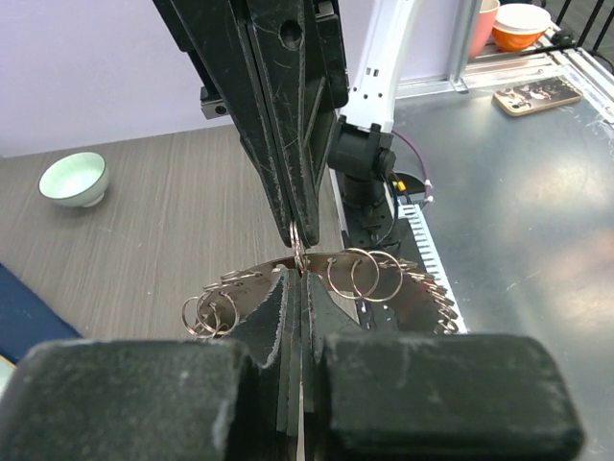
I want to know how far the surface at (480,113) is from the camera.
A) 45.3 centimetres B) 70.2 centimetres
B
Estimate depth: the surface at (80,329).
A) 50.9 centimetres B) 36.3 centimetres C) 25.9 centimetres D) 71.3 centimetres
A
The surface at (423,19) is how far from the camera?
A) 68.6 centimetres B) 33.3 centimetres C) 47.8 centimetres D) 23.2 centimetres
A
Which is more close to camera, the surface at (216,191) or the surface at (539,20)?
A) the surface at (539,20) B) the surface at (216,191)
B
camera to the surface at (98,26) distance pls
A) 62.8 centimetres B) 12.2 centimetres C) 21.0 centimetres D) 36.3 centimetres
A
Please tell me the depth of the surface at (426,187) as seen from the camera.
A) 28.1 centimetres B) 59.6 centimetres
B
